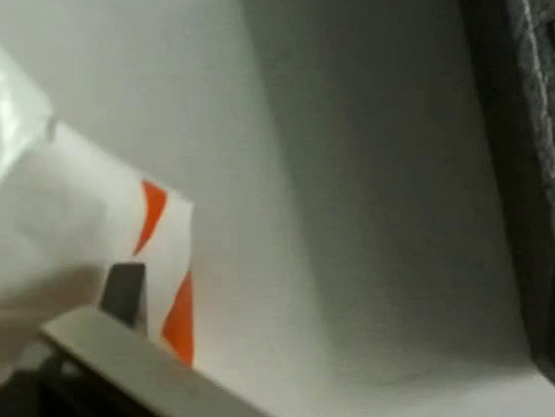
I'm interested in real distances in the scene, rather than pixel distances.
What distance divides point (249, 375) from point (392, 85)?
0.089 meters

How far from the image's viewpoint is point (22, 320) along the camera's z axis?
0.467ft

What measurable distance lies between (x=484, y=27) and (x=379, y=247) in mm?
64

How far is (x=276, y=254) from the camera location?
0.207m

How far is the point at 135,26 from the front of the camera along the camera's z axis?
19.1cm

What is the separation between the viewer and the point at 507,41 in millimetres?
171

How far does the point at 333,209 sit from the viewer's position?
20.6 cm

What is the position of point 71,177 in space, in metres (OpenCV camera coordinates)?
(-0.039, -0.006, 0.140)

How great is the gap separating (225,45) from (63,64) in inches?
1.68

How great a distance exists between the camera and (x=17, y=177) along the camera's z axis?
0.428 feet

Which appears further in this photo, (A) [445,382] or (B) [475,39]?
(A) [445,382]

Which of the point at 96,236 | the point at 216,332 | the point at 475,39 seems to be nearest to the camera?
the point at 96,236

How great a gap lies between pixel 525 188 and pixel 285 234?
6.1 cm

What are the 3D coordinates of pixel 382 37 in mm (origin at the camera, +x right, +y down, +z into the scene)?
(27, -44, 197)

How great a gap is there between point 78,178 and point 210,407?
0.063 m

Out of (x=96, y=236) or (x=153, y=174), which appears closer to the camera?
(x=96, y=236)

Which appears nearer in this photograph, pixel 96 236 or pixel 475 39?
pixel 96 236

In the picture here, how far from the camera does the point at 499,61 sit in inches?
7.03

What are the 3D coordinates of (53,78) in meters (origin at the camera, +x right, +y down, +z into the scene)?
(-0.059, -0.034, 0.192)

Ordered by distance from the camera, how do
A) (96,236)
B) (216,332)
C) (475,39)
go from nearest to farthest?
(96,236)
(475,39)
(216,332)

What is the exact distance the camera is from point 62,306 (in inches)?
5.86

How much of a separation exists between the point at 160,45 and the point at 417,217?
0.271 ft

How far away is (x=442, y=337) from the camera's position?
21.7cm
